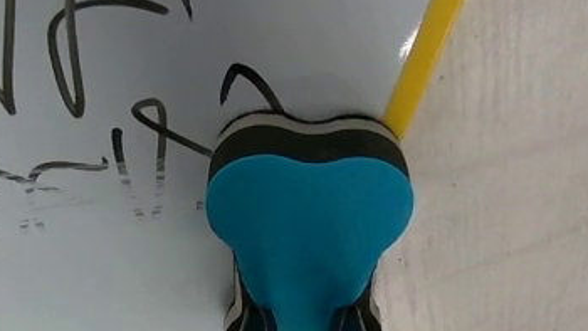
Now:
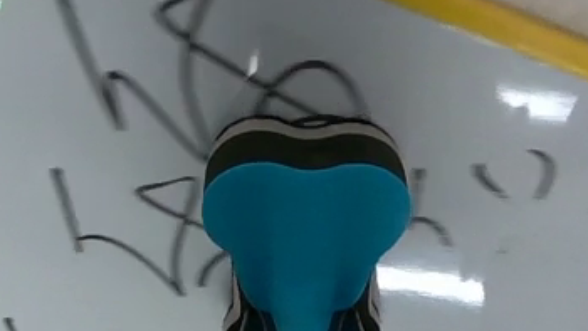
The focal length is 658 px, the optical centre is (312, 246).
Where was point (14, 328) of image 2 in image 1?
out of view
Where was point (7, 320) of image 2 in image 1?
out of view
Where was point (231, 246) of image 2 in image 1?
moved
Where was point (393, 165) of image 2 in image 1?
moved
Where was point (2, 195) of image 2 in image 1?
out of view
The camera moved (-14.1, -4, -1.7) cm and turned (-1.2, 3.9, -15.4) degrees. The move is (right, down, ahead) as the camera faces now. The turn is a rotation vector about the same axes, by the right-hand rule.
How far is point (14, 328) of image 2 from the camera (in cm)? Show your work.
In image 1: out of view, so can't triangulate
Depth ≈ 19.0 cm
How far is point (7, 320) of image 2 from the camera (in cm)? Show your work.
In image 1: out of view, so can't triangulate
Depth ≈ 18.8 cm
